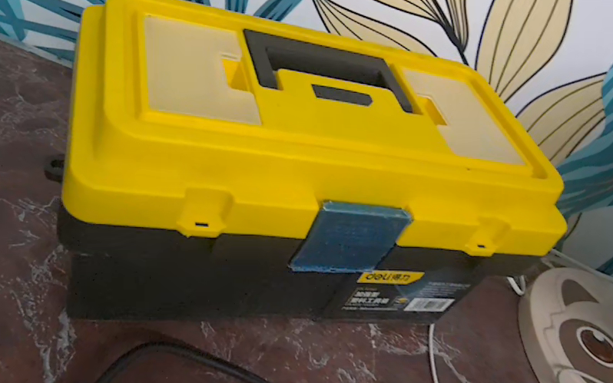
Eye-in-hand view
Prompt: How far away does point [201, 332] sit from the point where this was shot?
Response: Maybe 394 mm.

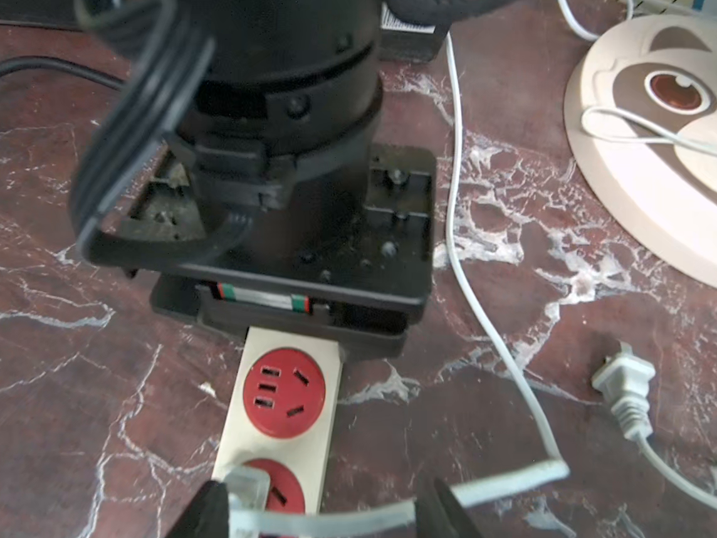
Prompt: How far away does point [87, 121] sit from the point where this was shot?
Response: Maybe 257 mm.

